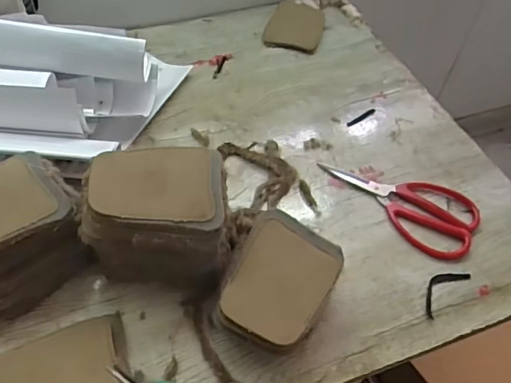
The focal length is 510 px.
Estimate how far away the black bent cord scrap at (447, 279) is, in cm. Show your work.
Edges: (468, 273), (427, 318)
Actual span: about 6.3 cm
Span in pixels = sqrt((468 - 427)^2 + (318 - 273)^2) = 61 px
Distance from the camera = focal length * actual span / span in pixels = 510 * 6.3 / 61 = 52.7 cm
